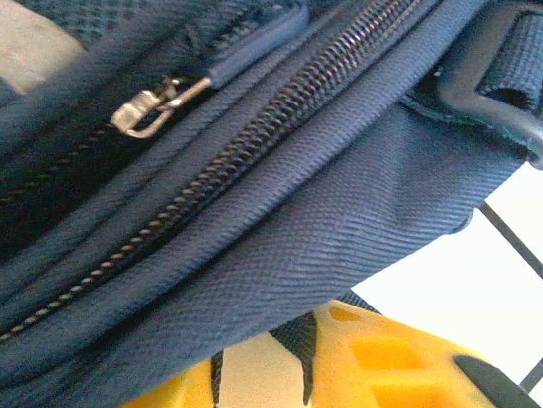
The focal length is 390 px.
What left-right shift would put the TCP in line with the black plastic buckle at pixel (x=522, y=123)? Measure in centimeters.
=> Roughly 4.2cm right for the black plastic buckle at pixel (x=522, y=123).
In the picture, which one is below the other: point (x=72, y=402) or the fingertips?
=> Point (x=72, y=402) appears below the fingertips in the picture.
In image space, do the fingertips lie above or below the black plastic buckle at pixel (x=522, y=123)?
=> In the picture, the fingertips are below the black plastic buckle at pixel (x=522, y=123).
